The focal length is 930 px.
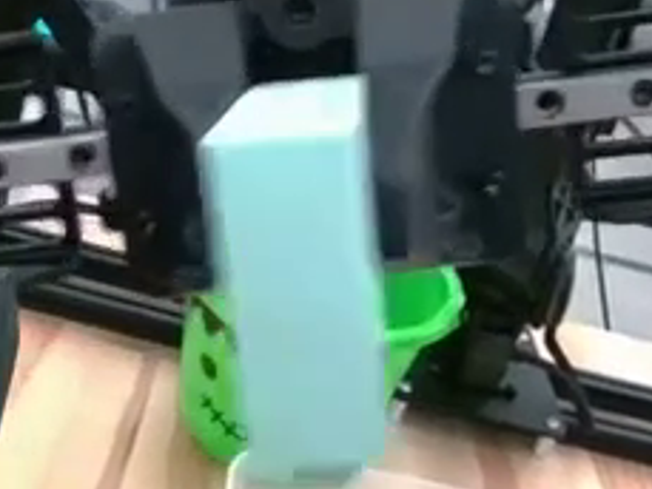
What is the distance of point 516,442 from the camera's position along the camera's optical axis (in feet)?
2.208

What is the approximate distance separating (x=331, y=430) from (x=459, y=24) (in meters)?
0.102

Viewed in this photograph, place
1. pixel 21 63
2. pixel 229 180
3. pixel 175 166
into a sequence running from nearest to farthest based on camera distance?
pixel 229 180 < pixel 175 166 < pixel 21 63

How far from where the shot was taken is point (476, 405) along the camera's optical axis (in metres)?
0.667

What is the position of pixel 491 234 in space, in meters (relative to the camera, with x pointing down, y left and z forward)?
(-0.002, -0.033, 0.190)

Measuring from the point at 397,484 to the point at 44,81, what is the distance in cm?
42.2

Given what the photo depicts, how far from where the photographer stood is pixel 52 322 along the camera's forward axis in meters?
0.630

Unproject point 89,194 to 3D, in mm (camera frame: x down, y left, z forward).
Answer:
(-12, 57, 220)

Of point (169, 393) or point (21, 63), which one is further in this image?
point (169, 393)

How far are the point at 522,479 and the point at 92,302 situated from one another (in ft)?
1.026

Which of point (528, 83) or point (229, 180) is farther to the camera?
point (528, 83)

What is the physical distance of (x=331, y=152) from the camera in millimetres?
91

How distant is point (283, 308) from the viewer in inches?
3.81

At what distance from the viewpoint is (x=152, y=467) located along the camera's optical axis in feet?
1.787

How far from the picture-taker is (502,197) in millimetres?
188

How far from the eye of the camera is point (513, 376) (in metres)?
0.698

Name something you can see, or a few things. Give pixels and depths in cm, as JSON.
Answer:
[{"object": "pale cyan brick", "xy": [294, 311], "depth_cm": 9.7}]

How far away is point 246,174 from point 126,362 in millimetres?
548
